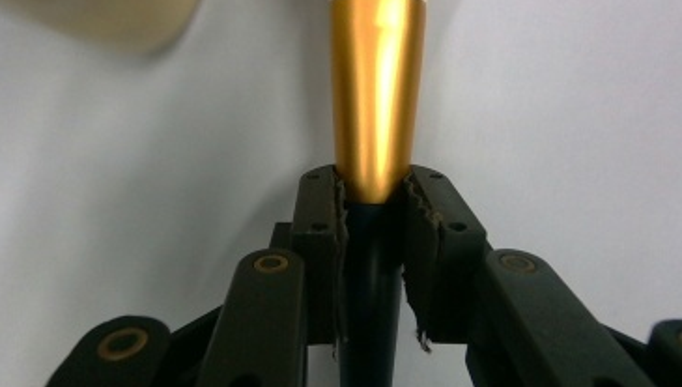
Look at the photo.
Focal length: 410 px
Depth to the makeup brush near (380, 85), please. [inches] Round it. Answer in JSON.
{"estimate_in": 3}

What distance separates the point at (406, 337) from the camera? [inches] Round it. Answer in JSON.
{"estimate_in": 5}

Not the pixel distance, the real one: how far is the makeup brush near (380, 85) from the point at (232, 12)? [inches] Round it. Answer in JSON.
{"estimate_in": 2}

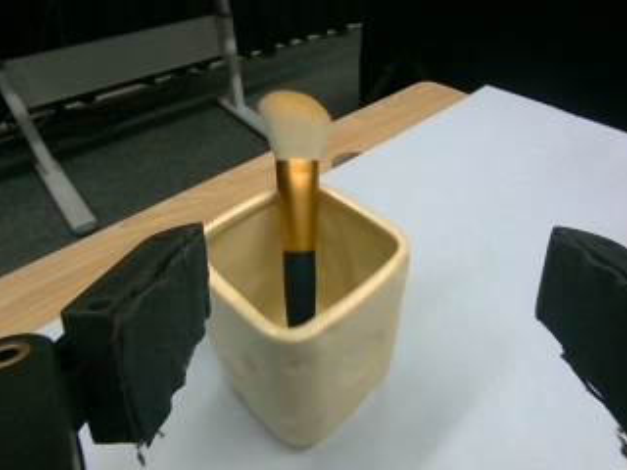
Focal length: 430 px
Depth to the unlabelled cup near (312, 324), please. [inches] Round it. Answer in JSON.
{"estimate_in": 6}

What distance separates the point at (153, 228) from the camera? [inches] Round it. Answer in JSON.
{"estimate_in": 16}

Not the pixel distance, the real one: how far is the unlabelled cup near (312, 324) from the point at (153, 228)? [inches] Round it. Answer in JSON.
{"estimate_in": 11}

